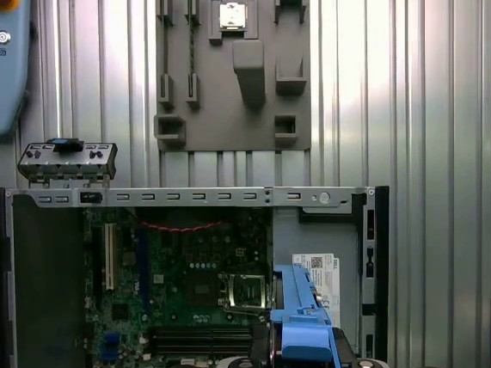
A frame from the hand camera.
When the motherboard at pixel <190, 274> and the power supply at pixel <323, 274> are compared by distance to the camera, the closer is the power supply.
